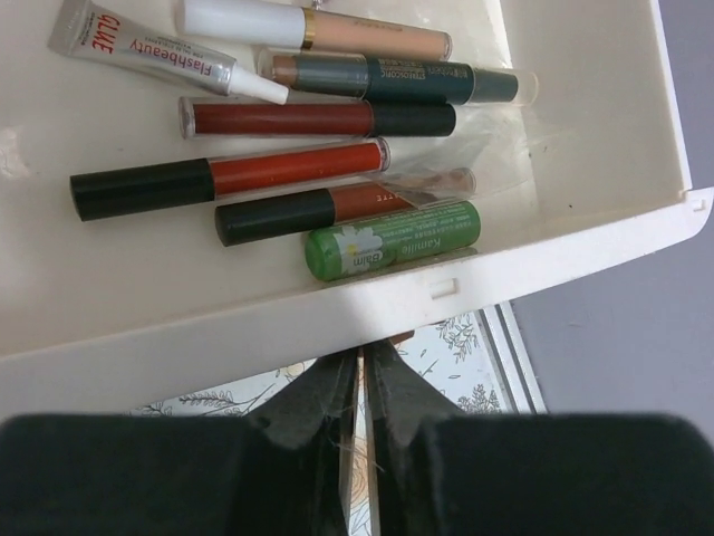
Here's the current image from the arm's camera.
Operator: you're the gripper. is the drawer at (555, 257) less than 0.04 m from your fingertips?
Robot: no
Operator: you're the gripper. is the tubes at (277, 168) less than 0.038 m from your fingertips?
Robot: no
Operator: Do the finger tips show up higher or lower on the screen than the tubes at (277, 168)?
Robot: lower
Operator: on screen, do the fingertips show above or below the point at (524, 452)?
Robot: above
